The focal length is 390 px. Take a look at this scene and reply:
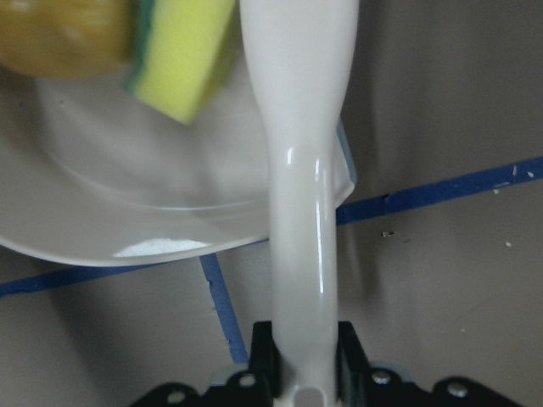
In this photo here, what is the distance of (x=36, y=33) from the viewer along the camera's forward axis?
158 millimetres

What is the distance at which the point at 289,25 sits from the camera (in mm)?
131

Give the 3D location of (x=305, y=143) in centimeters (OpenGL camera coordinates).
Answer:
(1.1, 2.1, -13.5)

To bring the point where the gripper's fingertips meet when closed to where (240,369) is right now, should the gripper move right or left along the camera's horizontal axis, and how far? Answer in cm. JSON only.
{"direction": "left", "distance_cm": 2.2}

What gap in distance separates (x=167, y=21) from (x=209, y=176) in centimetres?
7.6

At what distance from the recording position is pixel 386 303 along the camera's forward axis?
0.203m

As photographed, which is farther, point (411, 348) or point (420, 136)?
point (411, 348)

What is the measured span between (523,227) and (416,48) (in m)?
0.096

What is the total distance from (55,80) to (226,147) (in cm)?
9.6

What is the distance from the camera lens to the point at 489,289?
0.631 feet

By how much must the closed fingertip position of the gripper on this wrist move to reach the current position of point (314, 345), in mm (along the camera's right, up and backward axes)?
(2, 9, 25)

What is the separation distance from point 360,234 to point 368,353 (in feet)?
0.220

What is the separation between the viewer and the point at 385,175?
0.188 meters

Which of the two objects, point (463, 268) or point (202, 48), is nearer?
point (202, 48)

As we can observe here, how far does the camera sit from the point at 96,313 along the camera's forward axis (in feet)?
0.775

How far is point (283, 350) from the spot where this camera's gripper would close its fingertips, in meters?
0.026

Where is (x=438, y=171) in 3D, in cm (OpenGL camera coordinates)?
(7.7, 1.5, -18.3)

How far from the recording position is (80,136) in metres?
0.208

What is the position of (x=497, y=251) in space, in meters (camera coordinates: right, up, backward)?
(0.107, -0.022, -0.187)

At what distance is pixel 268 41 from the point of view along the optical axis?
0.437 feet

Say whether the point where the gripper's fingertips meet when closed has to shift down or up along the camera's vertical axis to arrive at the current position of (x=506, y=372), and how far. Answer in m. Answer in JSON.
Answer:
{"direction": "down", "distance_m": 0.028}

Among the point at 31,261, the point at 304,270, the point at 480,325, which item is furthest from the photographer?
the point at 31,261

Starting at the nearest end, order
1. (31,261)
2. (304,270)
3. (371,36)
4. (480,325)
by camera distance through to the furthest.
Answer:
(304,270)
(371,36)
(480,325)
(31,261)

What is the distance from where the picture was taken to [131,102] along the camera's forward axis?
0.651 feet

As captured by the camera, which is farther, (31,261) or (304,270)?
(31,261)

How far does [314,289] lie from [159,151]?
0.113 meters

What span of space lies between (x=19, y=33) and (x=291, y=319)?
15.6cm
